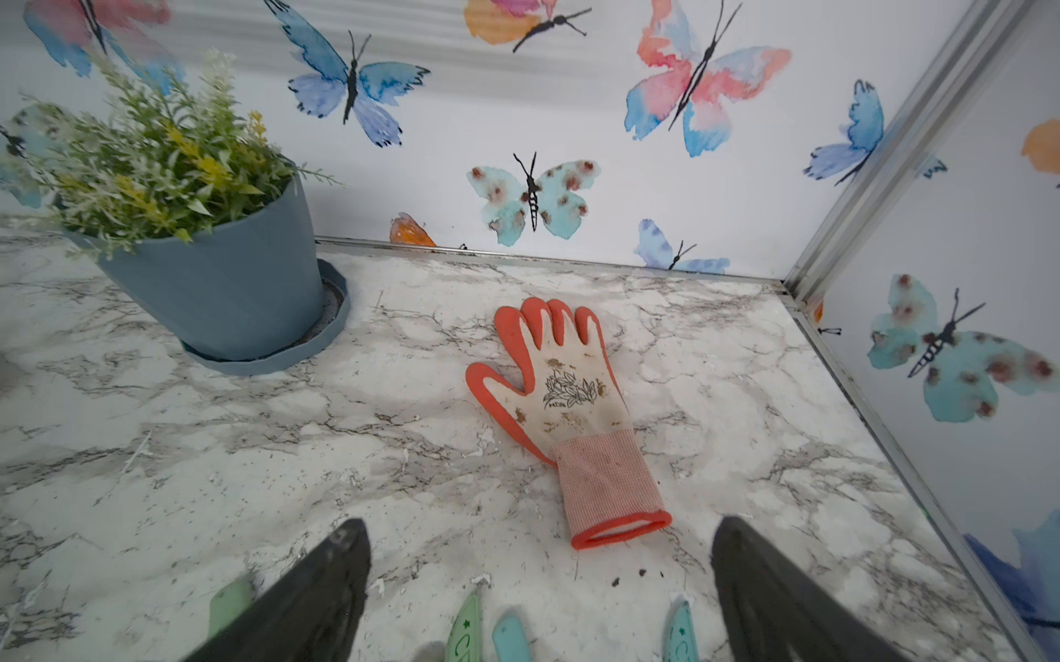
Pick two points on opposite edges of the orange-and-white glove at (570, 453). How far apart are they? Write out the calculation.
Real span ≈ 19.6 cm
Endpoints: (517, 309), (604, 544)
Span in the image = √((604 − 517)² + (544 − 309)²) = 251 px
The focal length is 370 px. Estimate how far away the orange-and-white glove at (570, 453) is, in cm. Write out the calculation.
Depth = focal length × real span / span in the image = 370 × 19.6 / 251 = 28.9 cm
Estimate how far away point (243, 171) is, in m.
0.231
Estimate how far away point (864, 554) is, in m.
0.266
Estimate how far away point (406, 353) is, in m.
0.342
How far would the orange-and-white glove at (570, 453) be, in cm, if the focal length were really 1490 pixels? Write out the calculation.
Depth = focal length × real span / span in the image = 1490 × 19.6 / 251 = 116.4 cm
